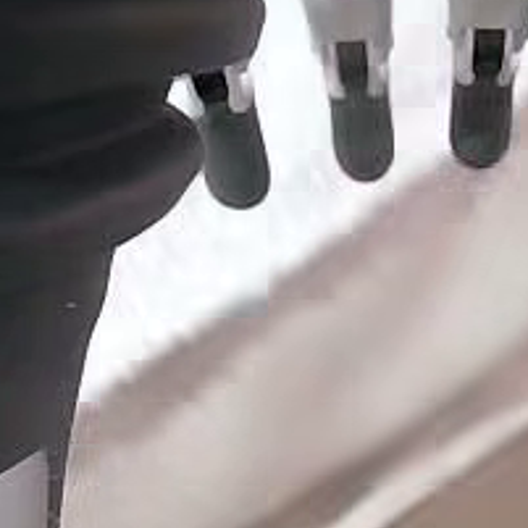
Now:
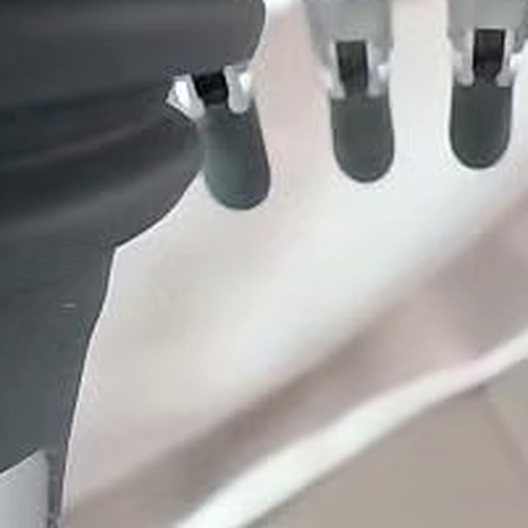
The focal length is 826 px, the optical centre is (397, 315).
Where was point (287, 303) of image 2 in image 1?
[422, 367]
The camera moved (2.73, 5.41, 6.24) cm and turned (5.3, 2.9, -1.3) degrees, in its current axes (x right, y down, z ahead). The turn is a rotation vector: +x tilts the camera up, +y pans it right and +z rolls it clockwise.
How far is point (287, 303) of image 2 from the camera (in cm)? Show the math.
Match in image 1: (422, 367)
Lens distortion: small
With the camera's turn undone = (422, 367) rotated by (-5.3, -2.9, 1.3) degrees = (378, 444)
Parallax in y = 444 - 303 = 141 px
Pixels from centre = 444 - 315 = 129 px
Depth = (focal length * move down - pixels from centre * move ahead) / parallax = (826 * 5.41 - 129 * 6.24) / 141 = (4468.66 - 804.96) / 141 = 3663.7 / 141 = 26.0 cm
